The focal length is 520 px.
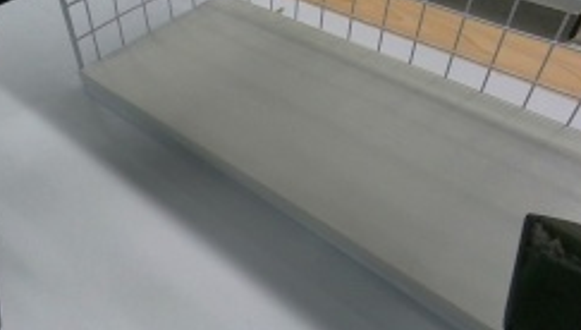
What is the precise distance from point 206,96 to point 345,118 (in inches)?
3.59

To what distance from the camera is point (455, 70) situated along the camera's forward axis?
39.1 centimetres

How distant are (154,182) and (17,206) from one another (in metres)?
0.083

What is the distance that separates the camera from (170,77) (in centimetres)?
36.2

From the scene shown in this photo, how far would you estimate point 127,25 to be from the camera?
1.413ft

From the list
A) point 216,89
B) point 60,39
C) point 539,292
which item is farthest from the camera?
point 60,39

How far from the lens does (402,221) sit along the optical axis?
27.6 cm

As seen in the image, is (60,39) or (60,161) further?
(60,39)

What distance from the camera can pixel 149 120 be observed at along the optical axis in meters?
0.334

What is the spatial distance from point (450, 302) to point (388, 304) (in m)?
0.029

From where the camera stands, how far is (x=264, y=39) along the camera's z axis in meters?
0.399

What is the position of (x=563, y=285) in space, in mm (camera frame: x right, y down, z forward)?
(39, 18, 82)

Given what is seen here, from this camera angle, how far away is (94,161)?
0.320m

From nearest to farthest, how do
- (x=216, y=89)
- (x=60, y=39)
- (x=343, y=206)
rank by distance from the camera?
(x=343, y=206) → (x=216, y=89) → (x=60, y=39)

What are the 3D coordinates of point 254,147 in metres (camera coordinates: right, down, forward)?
(-0.022, -0.010, 0.313)

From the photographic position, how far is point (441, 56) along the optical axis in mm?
409

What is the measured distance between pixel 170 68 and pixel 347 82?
12.4cm

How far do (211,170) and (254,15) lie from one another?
0.163 m

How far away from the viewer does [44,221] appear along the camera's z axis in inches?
11.11

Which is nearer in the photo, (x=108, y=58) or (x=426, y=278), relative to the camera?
(x=426, y=278)

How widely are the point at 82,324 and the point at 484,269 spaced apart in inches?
7.61

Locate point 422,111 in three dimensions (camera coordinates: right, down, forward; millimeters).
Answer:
(79, -33, 342)

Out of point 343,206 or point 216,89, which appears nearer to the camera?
point 343,206
